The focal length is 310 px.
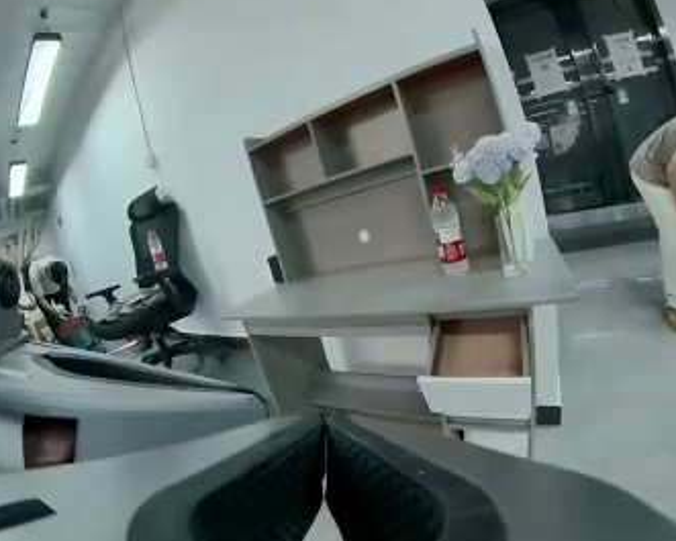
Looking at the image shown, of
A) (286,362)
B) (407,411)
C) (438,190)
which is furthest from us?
(286,362)

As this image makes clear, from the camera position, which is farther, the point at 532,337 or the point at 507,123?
the point at 507,123

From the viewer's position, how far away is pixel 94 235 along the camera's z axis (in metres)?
2.770

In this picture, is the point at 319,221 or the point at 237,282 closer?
the point at 319,221

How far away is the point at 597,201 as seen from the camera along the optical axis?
102.22 inches

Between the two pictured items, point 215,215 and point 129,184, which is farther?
point 129,184

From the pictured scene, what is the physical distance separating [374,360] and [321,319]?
1.814 ft

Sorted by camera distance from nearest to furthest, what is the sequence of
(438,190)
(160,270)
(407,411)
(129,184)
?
(438,190) → (407,411) → (160,270) → (129,184)

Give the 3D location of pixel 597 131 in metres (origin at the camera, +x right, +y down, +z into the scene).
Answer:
(2.592, -1.349, 2.386)

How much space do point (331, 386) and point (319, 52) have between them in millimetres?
1273

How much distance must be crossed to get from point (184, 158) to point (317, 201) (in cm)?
93.6

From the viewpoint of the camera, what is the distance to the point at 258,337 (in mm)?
1021

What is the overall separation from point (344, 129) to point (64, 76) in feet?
10.038

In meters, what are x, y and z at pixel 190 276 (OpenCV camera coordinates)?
(-0.944, 0.044, 1.855)

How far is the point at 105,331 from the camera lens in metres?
1.457

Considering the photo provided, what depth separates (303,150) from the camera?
112.9 centimetres

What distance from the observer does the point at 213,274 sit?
1714 millimetres

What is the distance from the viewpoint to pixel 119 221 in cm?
228.2

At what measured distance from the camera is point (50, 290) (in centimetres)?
236.7

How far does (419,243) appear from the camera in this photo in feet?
3.345

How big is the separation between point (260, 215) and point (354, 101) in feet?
2.281

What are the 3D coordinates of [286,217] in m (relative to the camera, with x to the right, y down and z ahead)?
(-0.206, -0.215, 1.221)

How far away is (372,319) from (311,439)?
0.606 meters
